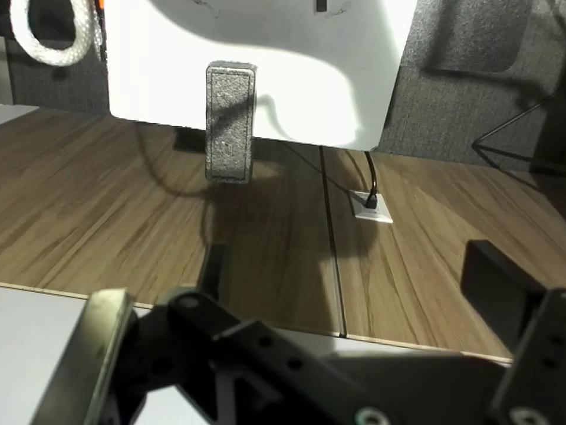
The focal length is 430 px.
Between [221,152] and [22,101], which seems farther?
[22,101]

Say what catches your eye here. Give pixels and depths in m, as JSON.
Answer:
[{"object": "plug", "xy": [373, 205], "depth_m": 0.960}, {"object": "eraser", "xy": [230, 123], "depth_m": 0.431}]

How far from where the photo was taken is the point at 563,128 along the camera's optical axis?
130.6 centimetres

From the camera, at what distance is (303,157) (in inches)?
48.09

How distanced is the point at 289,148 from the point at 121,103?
2.755 ft

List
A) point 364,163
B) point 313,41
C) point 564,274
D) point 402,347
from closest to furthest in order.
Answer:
point 313,41 < point 402,347 < point 564,274 < point 364,163

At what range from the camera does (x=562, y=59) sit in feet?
4.031

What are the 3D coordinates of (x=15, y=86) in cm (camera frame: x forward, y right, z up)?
(143.3, -90.3, 42.5)

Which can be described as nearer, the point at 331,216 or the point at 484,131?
the point at 331,216

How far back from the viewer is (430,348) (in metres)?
0.591

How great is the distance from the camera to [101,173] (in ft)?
3.262

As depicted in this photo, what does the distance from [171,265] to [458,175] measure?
2.931 ft

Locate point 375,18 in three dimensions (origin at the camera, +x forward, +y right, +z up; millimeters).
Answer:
(413, 87, 184)

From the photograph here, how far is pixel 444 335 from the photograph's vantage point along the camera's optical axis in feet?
2.026

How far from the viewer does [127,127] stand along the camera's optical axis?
132.9cm

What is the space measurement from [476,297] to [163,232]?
2.271ft

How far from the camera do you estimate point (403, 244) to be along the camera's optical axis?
836 millimetres

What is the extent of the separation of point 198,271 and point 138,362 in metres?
0.588
